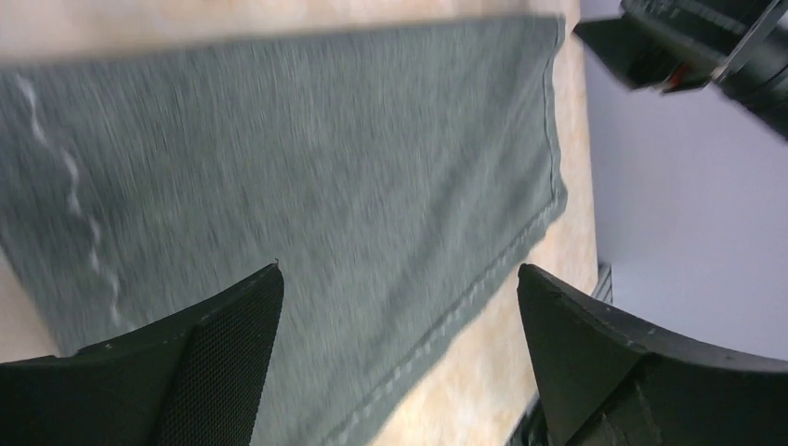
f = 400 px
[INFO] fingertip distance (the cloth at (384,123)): 0.143 meters
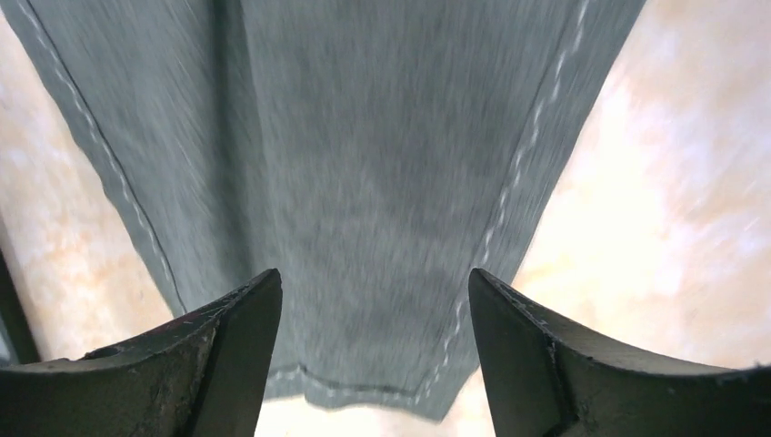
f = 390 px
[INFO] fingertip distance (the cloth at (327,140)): 0.112 meters
